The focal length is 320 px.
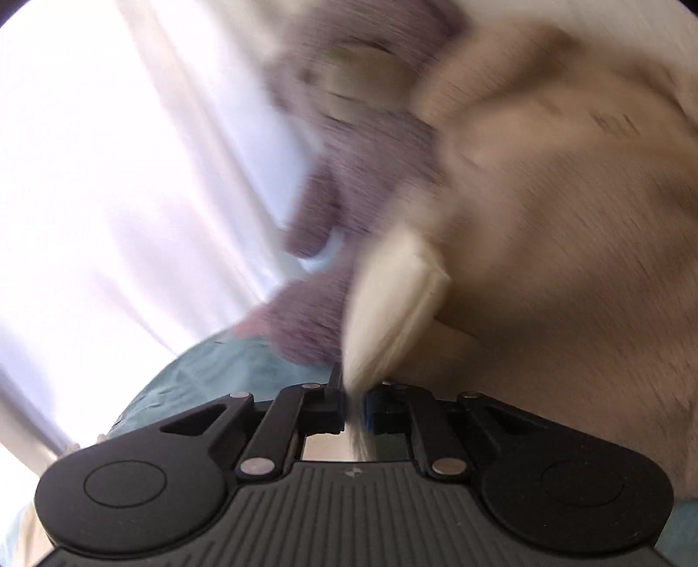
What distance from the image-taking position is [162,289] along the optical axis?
45.1 centimetres

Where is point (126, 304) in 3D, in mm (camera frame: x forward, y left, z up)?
(428, 362, -16)

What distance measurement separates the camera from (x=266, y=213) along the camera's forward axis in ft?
1.635

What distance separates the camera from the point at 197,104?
376 mm

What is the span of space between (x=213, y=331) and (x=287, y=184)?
276 mm

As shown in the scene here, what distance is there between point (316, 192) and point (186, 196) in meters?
0.233

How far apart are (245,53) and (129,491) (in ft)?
1.789

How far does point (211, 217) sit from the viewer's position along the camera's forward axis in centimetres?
45.1

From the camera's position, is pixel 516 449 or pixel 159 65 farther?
pixel 159 65

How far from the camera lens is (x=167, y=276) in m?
0.449

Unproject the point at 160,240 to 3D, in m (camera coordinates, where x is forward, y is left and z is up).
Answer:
(0.423, 0.291, 0.082)

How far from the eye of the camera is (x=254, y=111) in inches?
16.94

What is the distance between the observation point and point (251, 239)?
19.55 inches

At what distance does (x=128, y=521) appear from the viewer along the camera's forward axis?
3.4 cm

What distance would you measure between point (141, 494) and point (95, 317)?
1.725ft

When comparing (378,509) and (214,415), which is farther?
(214,415)

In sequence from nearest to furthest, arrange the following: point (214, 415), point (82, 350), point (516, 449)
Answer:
point (516, 449), point (214, 415), point (82, 350)

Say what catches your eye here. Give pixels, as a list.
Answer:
- blurred purple knit (349, 131)
